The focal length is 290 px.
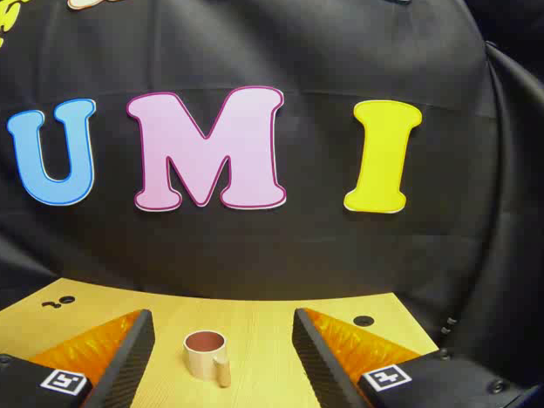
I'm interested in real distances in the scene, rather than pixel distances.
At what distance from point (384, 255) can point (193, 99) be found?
651 millimetres

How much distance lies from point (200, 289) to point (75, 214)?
424mm

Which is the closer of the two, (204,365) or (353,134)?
(204,365)

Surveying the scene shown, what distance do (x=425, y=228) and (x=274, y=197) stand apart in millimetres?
432

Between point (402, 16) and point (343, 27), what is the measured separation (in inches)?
8.06

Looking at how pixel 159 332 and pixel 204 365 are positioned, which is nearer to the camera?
pixel 204 365

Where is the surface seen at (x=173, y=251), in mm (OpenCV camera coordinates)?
(-251, 143, 684)

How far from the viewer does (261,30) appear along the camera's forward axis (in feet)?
1.77

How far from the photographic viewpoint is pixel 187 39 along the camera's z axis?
0.53m

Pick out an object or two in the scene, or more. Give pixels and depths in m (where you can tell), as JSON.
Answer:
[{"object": "beige cup", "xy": [207, 355], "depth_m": 0.394}, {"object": "desktop", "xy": [261, 405]}]

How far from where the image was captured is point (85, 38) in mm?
485

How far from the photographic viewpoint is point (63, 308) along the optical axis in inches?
23.65

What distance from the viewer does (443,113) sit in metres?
0.61

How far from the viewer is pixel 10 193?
583mm

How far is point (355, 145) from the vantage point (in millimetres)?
627

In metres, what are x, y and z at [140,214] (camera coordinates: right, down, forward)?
(-0.324, 0.035, 0.645)

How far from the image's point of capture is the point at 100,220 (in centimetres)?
64.4

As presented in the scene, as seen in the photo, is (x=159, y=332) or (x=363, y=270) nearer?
(x=159, y=332)
